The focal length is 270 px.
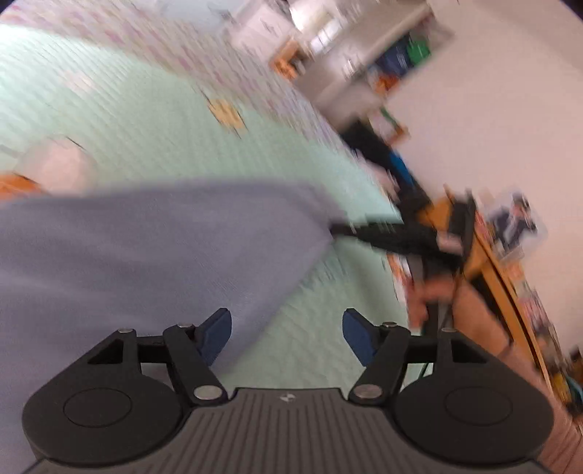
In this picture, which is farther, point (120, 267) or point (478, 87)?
point (478, 87)

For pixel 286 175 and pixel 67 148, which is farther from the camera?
pixel 286 175

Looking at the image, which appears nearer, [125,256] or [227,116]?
[125,256]

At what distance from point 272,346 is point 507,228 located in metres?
1.79

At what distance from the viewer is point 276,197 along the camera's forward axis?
1.067 feet

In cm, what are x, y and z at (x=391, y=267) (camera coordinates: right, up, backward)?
(18.9, -3.5, -47.0)

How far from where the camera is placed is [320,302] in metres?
0.26

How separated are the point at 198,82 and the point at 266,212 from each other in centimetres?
30.3

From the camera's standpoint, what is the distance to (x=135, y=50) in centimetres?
32.2

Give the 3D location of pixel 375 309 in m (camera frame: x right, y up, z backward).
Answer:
(0.111, -0.079, -0.328)

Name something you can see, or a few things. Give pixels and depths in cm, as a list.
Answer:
- blue-grey cloth (146, 248): 16.3 cm

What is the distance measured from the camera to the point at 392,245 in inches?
11.28

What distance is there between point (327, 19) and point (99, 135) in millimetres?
3092

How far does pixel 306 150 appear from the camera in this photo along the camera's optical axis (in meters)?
0.55

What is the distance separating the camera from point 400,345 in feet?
0.27

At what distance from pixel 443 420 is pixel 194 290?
0.16 meters

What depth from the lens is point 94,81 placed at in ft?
0.69

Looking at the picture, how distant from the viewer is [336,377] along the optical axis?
209 millimetres
